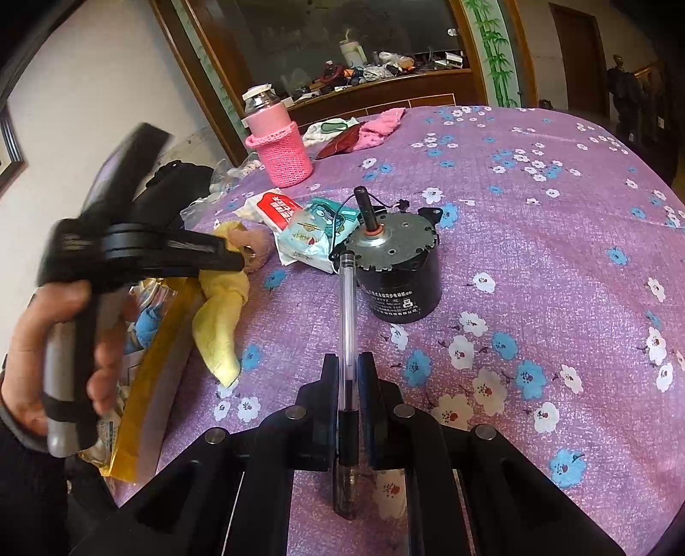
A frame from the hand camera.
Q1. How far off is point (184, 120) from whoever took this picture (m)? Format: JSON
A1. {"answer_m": 1.256}

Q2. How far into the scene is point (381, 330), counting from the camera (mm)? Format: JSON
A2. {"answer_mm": 176}

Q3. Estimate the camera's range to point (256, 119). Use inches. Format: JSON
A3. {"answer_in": 13.1}

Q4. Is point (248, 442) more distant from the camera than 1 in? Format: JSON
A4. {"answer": true}

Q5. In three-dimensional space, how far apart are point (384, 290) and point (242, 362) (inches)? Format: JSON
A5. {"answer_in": 5.0}

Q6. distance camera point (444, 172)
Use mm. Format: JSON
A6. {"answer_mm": 293}

